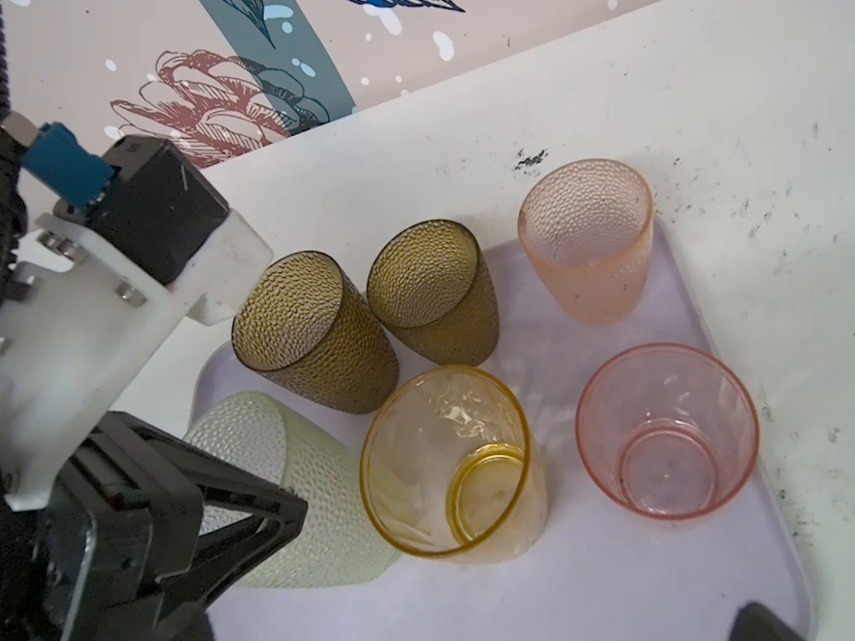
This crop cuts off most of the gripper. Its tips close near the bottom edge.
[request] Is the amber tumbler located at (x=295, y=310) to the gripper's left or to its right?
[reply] left
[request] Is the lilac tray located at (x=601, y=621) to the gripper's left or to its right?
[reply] Looks like right.
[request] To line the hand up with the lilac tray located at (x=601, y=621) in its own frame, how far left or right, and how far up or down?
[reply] Move the gripper 6.8 cm right and 15.6 cm down.
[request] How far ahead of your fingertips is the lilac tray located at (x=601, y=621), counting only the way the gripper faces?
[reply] 11.3 cm more.
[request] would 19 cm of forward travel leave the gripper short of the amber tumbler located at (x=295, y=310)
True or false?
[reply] true
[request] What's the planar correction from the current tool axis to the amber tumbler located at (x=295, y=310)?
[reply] Shift 11.5 cm left and 6.2 cm down.
